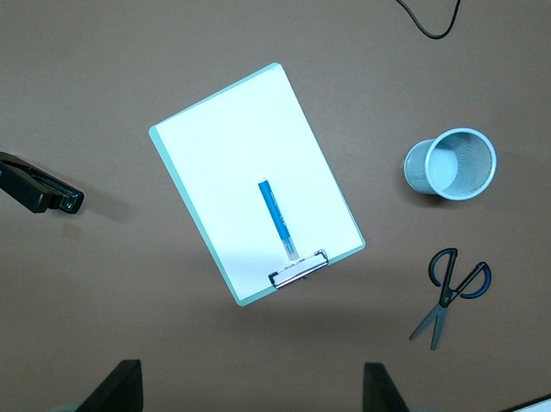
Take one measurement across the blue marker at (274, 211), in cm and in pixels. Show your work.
True size ~ 12.8 cm
Endpoints: (262, 181), (294, 259)
Size in pixels = sqrt((294 - 262)**2 + (259 - 181)**2) = 84 px
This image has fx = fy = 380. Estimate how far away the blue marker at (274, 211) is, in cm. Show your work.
Depth = focal length * true size / size in pixels = 380 * 12.8 / 84 = 57.9 cm
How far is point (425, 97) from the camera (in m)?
0.56
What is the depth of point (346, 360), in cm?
60.3
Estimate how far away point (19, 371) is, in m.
0.62
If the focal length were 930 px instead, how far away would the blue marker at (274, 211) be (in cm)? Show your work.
Depth = focal length * true size / size in pixels = 930 * 12.8 / 84 = 141.7 cm
